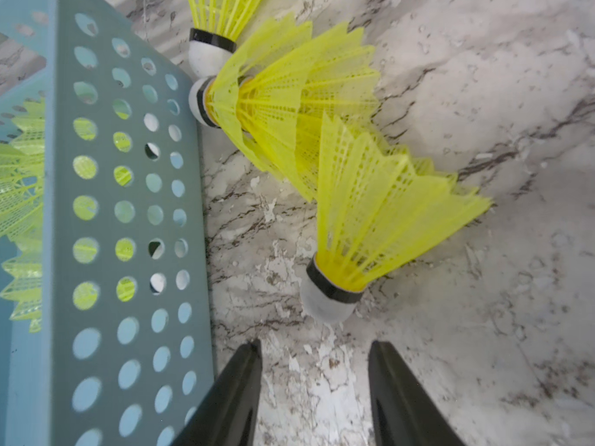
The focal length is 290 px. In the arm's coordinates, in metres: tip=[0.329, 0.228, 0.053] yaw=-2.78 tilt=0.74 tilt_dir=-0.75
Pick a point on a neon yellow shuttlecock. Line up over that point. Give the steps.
Neon yellow shuttlecock: pixel (389, 210)
Spot straight below the gripper: (344, 330)
Gap right in the image ≈ 0.028 m
Gap up in the image ≈ 0.045 m
Image right, in the arm's axes = (cos(yaw), sin(yaw)) = (cos(-2.78), sin(-2.78)) = (-0.935, -0.354)
Image up, in the arm's axes = (-sin(yaw), cos(yaw)) = (0.354, -0.935)
Move = gap right × image right + gap up × image up = 0.028 × (-0.935, -0.354) + 0.045 × (0.354, -0.935) = (-0.010, -0.052) m
Target = tip + move = (0.329, 0.228) + (-0.010, -0.052) = (0.319, 0.176) m
Distance to move = √((-0.010)² + (-0.052)²) = 0.053 m
Lined up before moving (within 0.02 m)? 0.053 ≥ 0.02, so no
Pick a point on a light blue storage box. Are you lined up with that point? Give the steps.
Light blue storage box: pixel (98, 387)
Spot straight below the gripper: (344, 330)
Gap right in the image ≈ -0.065 m
Gap up in the image ≈ -0.008 m
Image right, in the arm's axes = (cos(yaw), sin(yaw)) = (cos(-2.78), sin(-2.78)) = (-0.935, -0.354)
Image up, in the arm's axes = (-sin(yaw), cos(yaw)) = (0.354, -0.935)
Move = gap right × image right + gap up × image up = -0.065 × (-0.935, -0.354) + (-0.008) × (0.354, -0.935) = (0.058, 0.030) m
Target = tip + move = (0.329, 0.228) + (0.058, 0.030) = (0.387, 0.258) m
Distance to move = √(0.058² + 0.030²) = 0.065 m
Lined up (within 0.02 m)? 0.065 ≥ 0.02, so no
